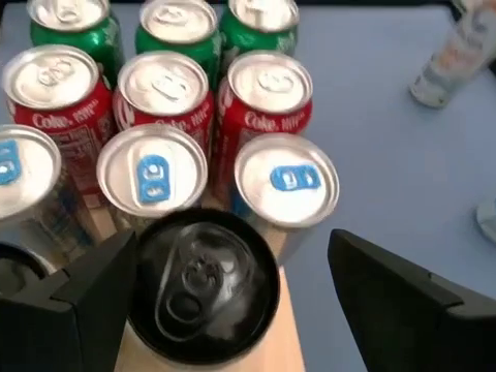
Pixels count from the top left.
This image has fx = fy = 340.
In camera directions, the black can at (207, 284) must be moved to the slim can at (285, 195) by 3.8 centimeters to the right, 3.1 centimeters up and 4.2 centimeters forward.
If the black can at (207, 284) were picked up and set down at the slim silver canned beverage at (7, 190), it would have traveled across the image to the left.
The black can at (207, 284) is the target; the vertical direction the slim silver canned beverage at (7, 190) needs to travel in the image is down.
